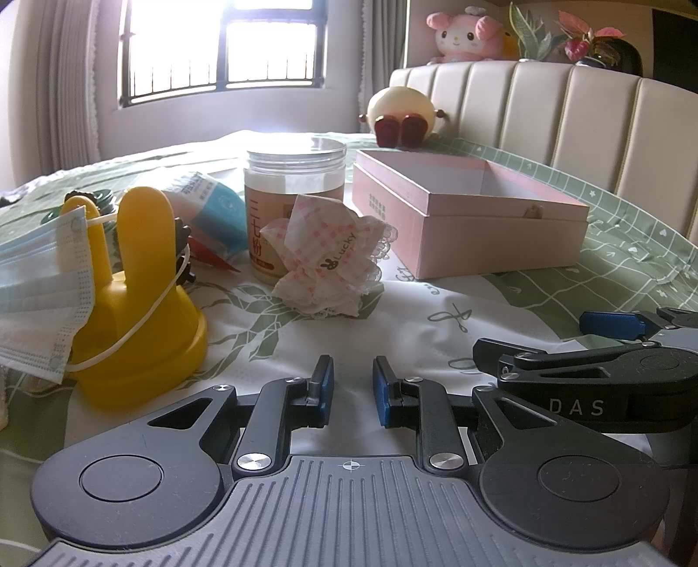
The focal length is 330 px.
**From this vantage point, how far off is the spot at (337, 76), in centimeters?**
189.4 cm

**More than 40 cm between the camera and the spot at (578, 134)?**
Yes

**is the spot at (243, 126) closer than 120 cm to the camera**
No

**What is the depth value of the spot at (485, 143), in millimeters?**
820 mm

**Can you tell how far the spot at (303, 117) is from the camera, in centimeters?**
198.4 cm

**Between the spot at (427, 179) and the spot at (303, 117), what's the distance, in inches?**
75.8 in

